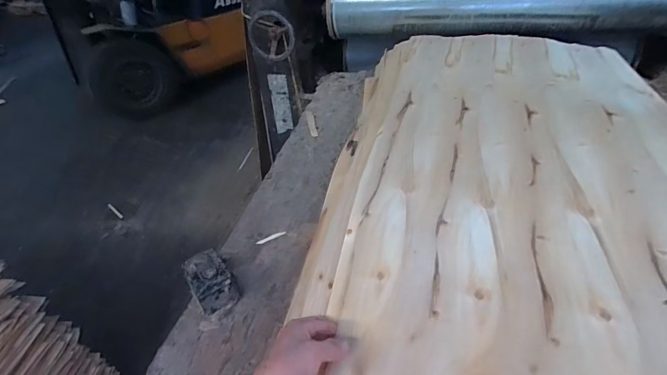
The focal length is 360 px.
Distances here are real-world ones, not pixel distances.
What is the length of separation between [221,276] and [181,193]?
1667mm

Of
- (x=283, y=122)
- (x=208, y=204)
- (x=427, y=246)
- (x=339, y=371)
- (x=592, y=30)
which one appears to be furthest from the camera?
(x=208, y=204)

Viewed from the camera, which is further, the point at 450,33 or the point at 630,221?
the point at 450,33

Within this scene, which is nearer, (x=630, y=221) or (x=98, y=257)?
(x=630, y=221)

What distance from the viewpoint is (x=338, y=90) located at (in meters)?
1.291

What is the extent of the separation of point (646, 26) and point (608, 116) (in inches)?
23.42

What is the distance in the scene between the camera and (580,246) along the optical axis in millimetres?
507

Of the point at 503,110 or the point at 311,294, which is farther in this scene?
the point at 503,110

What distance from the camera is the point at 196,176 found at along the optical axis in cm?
225.1

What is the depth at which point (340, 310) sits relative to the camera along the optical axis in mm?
483

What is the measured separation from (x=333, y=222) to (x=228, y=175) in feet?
5.831

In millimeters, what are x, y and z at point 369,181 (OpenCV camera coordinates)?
(64, -11, 656)

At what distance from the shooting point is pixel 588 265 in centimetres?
48.4

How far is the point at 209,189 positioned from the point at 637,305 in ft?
6.896

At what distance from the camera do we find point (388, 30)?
1276 millimetres

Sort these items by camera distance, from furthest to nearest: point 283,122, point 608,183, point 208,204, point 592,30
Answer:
point 208,204 → point 283,122 → point 592,30 → point 608,183

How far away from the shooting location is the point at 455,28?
3.953 feet

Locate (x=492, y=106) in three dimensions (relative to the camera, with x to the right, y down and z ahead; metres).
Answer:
(0.352, -0.182, 0.816)

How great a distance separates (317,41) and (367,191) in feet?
3.815

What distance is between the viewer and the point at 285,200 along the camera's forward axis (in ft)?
2.913

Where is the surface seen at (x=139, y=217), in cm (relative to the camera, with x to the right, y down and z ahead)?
(-111.6, 16.9, 202.8)

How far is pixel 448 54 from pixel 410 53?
0.347 feet

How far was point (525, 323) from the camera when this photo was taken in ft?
1.433
